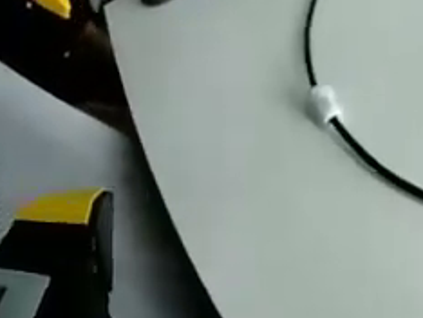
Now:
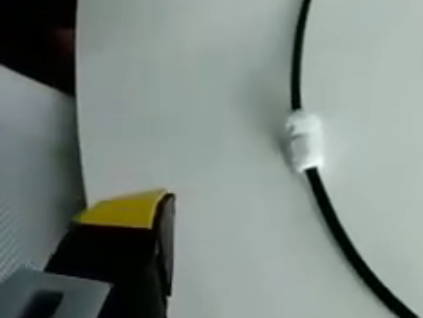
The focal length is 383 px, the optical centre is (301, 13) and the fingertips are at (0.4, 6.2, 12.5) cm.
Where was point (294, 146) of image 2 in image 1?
[318, 108]
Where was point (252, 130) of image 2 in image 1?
[285, 108]
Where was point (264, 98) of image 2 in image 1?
[288, 86]
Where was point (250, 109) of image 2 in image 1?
[280, 96]
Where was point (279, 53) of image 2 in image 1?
[294, 60]
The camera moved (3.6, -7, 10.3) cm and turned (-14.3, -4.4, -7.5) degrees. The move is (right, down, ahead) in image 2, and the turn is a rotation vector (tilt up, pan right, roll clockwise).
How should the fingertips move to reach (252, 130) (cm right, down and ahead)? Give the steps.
In image 1: (285, 108)
Lens distortion: small
Without the rotation = (285, 108) rotated by (14.3, 4.4, 7.5) degrees = (309, 10)
Disparity in y = 10 - 130 = -120 px
Pixels from centre = 10 - 13 = -3 px
Depth = (focal length · move down - pixels from centre · move ahead) / disparity = (383 · (-7) - (-3) · 10.3) / (-120) = (-2681 - (-30.9)) / (-120) = -2650.1 / (-120) = 22.1 cm
Right of the camera ≈ -3.0 cm
Down from the camera ≈ 7.0 cm
Offset = (right, down, depth) - fingertips = (-3.0, 7.0, 22.1) - (0.4, 6.2, 12.5) = (-3.4, 0.8, 9.6) cm
Between the fingers? no
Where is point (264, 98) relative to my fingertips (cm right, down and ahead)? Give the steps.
In image 1: (288, 86)
Lens distortion: small
Without the rotation = (288, 86) rotated by (14.3, 4.4, 7.5) degrees = (314, -11)
Disparity in y = -11 - 98 = -109 px
Pixels from centre = -11 - 13 = -24 px
Depth = (focal length · move down - pixels from centre · move ahead) / disparity = (383 · (-7) - (-24) · 10.3) / (-109) = (-2681 - (-247.2)) / (-109) = -2433.8 / (-109) = 22.3 cm
Right of the camera = (x - centre x) · depth / focal length = (264 - 301) · 22.3 / 383 = -2.2 cm
Down from the camera = (y - centre y) · depth / focal length = (98 - 13) · 22.3 / 383 = 4.9 cm
Offset = (right, down, depth) - fingertips = (-2.2, 4.9, 22.3) - (0.4, 6.2, 12.5) = (-2.6, -1.3, 9.8) cm
Between the fingers? no
